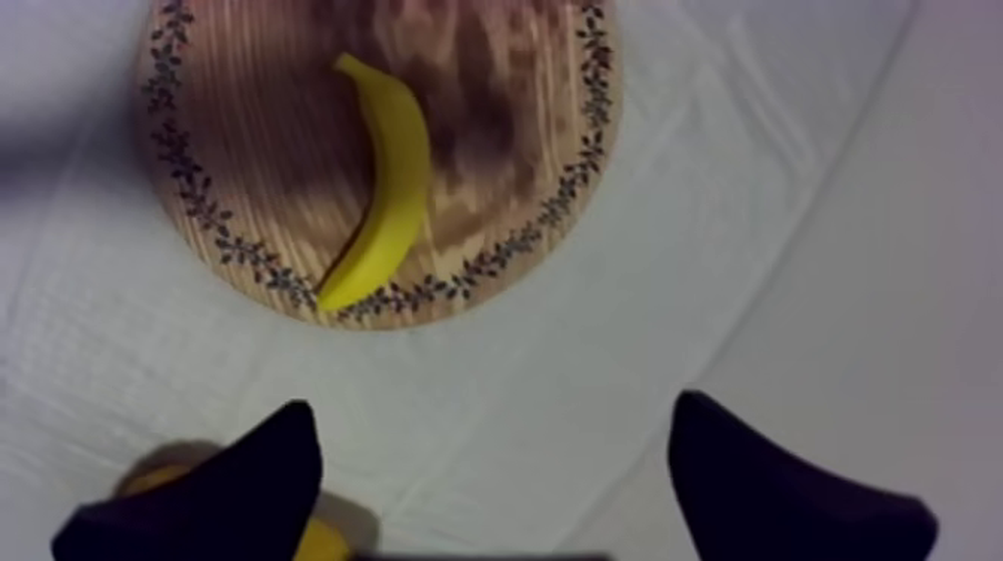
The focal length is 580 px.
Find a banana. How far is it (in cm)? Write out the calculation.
Location: (363, 272)
Opposite edges: (370, 293), (386, 74)
Apparent span = √((386 - 370)² + (293 - 74)²) = 220 px
Real span ≈ 12.5 cm
Depth = focal length · real span / apparent span = 580 · 12.5 / 220 = 33.0 cm
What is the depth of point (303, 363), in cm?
36.7
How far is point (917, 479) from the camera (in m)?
0.385
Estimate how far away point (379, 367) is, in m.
0.394
